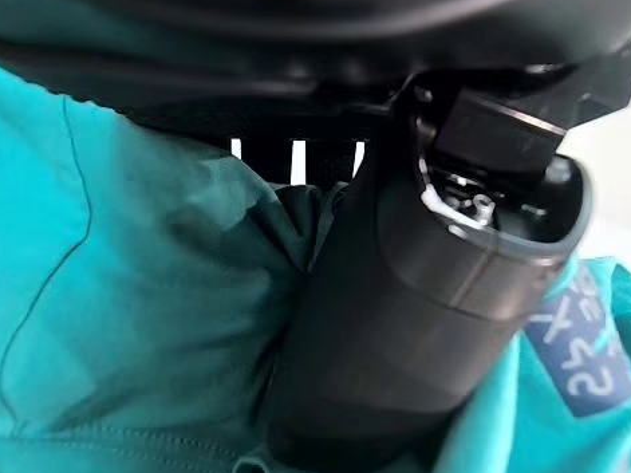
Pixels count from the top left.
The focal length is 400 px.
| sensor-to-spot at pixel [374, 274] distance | 0.069 m |
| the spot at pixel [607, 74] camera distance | 0.073 m |
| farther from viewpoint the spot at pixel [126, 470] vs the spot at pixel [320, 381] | the spot at pixel [126, 470] |
